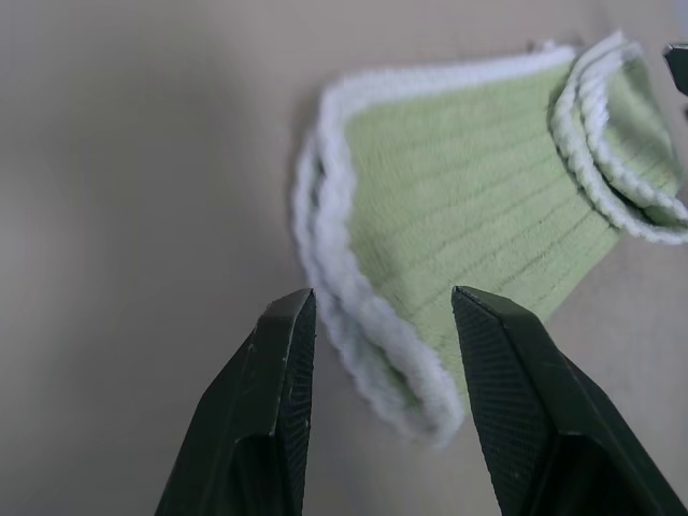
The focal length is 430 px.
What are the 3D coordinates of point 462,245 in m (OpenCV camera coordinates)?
(0.045, -0.005, 0.163)

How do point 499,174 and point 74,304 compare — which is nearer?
point 74,304

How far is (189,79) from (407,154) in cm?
7.8

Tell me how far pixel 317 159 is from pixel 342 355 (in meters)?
0.061

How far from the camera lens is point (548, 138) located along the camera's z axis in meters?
0.219

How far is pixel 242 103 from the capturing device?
0.428ft

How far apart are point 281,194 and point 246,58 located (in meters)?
0.046

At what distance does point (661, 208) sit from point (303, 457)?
25.1cm

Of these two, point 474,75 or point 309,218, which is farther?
point 474,75

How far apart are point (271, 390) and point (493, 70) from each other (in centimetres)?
19.6

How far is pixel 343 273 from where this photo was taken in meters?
0.130

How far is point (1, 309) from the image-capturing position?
0.289 feet

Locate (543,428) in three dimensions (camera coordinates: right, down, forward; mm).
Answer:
(29, 24, 60)

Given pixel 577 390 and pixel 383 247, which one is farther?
pixel 383 247

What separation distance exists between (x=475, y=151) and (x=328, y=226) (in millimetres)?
89

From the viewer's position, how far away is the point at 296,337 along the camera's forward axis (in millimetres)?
78

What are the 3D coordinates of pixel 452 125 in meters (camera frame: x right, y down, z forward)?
(0.045, -0.056, 0.176)

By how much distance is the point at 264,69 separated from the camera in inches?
5.41

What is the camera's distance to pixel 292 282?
0.125m

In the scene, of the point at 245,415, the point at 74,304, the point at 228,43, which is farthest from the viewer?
the point at 228,43

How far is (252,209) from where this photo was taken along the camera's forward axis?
125 mm

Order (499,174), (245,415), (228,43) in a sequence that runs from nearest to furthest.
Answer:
(245,415) → (228,43) → (499,174)

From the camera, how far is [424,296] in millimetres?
144
